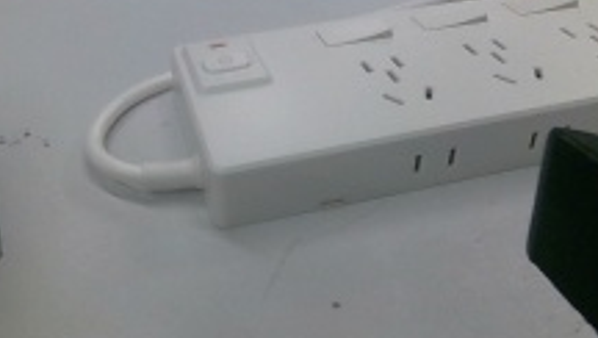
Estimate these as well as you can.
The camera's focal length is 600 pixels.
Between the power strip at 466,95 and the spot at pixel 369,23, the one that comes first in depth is the power strip at 466,95.
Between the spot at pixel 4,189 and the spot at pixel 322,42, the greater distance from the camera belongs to the spot at pixel 322,42.
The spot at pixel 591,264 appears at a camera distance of 3 in.
